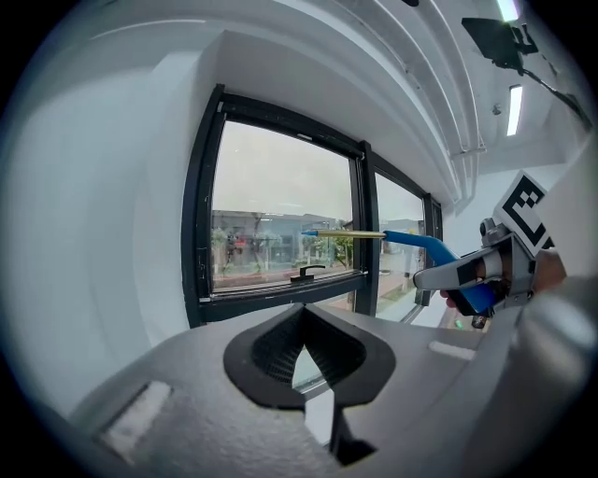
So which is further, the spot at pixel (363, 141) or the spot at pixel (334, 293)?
The spot at pixel (363, 141)

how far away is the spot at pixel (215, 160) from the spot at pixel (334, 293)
77.7 centimeters

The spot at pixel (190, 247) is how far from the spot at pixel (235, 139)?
47.0 centimeters

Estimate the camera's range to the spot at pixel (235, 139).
49.5 centimeters

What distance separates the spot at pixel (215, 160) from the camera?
42.5 centimeters

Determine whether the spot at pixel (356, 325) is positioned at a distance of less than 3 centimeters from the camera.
No

